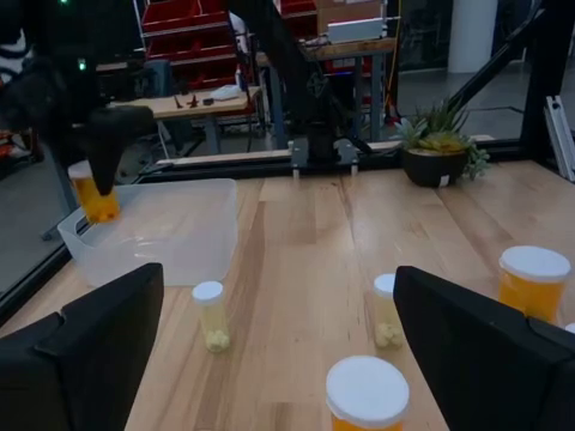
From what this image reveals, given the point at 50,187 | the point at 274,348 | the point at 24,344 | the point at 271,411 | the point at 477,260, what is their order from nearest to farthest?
1. the point at 24,344
2. the point at 271,411
3. the point at 274,348
4. the point at 477,260
5. the point at 50,187

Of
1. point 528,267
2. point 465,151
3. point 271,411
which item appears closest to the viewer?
point 528,267

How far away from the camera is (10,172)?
433.0 centimetres

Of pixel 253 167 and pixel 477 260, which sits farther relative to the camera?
pixel 253 167

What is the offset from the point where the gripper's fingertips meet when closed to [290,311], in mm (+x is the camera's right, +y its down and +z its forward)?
(2, 75, 276)

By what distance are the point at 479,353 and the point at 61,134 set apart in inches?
16.22

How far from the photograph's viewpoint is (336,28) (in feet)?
6.721

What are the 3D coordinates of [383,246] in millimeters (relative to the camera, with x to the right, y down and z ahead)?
(116, 37, 487)

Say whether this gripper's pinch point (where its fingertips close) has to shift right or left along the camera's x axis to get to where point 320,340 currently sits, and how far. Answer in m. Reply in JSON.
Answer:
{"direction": "right", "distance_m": 0.029}

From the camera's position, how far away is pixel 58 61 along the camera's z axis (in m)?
0.343

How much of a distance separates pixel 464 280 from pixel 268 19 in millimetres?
437

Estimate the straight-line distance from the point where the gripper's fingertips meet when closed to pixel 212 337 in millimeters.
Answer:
252

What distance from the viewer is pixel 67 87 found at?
350 mm

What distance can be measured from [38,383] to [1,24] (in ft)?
1.256

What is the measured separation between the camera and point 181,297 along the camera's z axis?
41.6 centimetres

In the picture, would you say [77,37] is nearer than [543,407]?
No

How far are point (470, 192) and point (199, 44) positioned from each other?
320.0cm

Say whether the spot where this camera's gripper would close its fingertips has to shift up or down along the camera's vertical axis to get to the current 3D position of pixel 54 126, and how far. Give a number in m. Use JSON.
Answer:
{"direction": "up", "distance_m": 0.109}

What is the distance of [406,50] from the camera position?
4868 mm

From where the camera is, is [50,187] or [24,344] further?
[50,187]

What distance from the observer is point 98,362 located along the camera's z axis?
67 mm

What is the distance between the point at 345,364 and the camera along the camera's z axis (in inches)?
9.32

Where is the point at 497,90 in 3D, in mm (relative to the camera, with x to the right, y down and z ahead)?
(2250, -1349, 4386)

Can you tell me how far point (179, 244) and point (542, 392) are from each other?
39.5 centimetres

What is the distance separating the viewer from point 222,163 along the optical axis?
82.0cm

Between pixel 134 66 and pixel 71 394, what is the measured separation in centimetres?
339.6

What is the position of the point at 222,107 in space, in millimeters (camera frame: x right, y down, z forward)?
(-375, -615, 2182)
